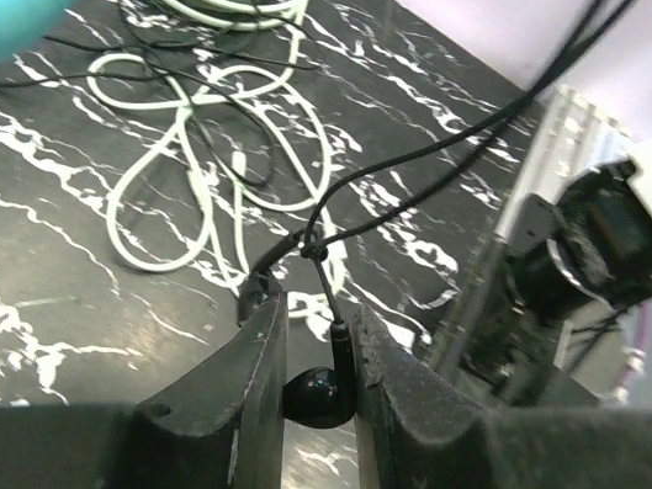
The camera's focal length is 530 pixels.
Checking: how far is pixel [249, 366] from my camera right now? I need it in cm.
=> Around 9.8 centimetres
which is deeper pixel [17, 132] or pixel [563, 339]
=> Pixel [563, 339]
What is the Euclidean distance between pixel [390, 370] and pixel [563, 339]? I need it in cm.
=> Around 37.2 centimetres
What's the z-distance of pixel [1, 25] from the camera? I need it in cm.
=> Around 10.5 centimetres
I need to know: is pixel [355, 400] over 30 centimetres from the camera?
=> No
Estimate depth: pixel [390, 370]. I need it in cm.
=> Around 9.7 centimetres
